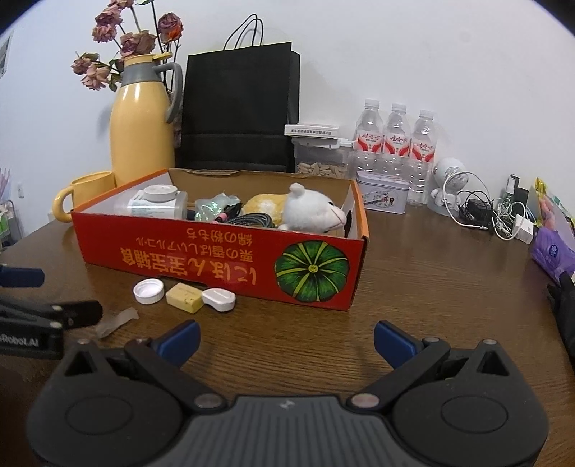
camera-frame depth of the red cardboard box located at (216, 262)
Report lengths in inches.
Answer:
Roughly 9 in
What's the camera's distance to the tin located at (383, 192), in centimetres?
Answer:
Roughly 48 cm
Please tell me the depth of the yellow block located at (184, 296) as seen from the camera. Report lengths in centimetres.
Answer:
Roughly 22 cm
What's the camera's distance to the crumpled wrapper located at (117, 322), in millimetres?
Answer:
Roughly 191 mm
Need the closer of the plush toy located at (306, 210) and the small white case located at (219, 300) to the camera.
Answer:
The small white case
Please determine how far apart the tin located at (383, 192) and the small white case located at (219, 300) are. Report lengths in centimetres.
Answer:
Roughly 39 cm
